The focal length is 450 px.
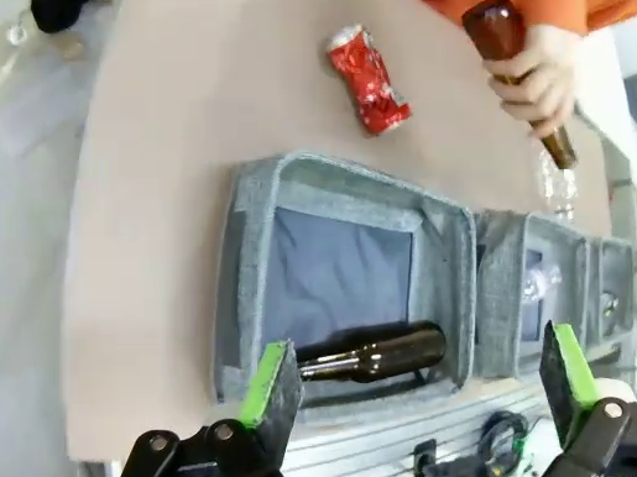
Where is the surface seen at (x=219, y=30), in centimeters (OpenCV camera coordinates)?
(-10.2, -21.0, 41.3)

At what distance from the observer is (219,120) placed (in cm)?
40.6

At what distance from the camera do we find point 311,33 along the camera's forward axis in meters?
0.482

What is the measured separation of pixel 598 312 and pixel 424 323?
19.02 inches

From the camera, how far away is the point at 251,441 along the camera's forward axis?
95mm

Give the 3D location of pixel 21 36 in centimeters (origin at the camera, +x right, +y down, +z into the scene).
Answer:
(-82.4, -54.5, 95.1)

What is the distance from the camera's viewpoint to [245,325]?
1.118ft

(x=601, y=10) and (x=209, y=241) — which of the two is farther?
(x=601, y=10)

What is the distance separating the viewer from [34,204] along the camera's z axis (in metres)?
0.979

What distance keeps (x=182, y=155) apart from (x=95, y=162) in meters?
0.079

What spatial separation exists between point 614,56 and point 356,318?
164.2cm

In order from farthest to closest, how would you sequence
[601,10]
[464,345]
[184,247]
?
[601,10] → [464,345] → [184,247]

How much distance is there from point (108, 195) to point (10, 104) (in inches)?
36.98

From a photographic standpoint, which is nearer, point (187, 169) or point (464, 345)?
point (187, 169)

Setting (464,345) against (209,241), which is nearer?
(209,241)

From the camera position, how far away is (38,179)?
3.249ft

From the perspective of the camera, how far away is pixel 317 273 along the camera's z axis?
0.451 metres

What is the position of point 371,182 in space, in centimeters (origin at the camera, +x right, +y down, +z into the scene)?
(5.1, -5.4, 42.5)

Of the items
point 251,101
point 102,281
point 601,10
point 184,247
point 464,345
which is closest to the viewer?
point 102,281

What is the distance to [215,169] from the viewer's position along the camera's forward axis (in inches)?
15.75

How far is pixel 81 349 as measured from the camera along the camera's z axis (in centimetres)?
31.4

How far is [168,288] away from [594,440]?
0.343 metres

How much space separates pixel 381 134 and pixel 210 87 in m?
0.223
